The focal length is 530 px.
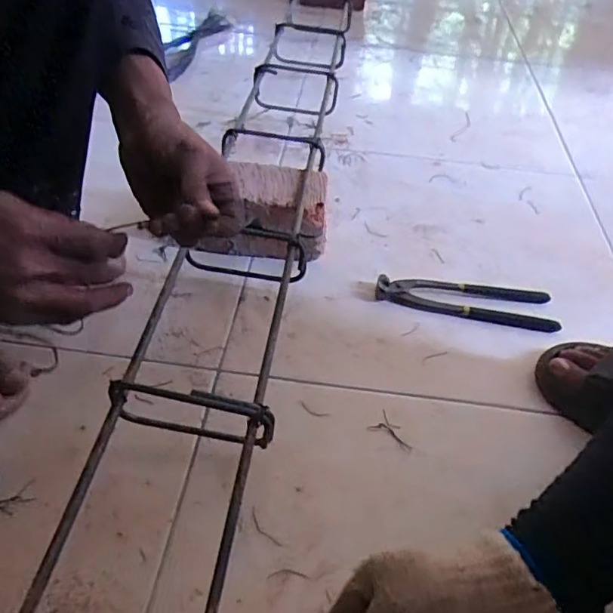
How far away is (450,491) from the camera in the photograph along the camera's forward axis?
0.496 meters

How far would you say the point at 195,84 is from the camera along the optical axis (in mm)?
1044

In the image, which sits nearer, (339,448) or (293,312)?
(339,448)

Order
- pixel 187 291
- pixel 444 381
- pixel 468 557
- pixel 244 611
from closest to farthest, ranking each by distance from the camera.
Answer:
1. pixel 468 557
2. pixel 244 611
3. pixel 444 381
4. pixel 187 291

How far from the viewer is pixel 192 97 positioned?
3.269ft

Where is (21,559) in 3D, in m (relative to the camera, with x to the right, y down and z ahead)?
(-0.229, 0.203, 0.429)

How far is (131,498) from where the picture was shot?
1.524 ft

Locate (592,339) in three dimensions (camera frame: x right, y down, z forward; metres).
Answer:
(0.347, 0.040, 0.648)

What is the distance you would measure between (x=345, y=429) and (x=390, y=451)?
0.163 feet

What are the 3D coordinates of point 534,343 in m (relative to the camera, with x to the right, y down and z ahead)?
(0.272, 0.044, 0.636)

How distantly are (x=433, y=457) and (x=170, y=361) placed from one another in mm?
292

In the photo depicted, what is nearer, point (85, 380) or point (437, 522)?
point (437, 522)

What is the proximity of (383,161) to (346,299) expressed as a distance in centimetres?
37.5

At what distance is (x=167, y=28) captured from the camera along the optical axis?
4.247 ft

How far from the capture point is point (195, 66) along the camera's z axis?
3.578 ft

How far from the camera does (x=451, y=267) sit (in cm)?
73.2

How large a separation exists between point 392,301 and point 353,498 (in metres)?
0.262

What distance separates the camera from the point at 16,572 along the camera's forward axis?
1.383ft

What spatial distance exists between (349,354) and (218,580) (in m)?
0.303

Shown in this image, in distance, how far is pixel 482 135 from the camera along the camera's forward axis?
3.548 feet

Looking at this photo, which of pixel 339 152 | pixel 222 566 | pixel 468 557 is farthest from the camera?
pixel 339 152

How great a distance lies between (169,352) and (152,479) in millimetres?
154

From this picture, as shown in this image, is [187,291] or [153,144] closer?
[153,144]
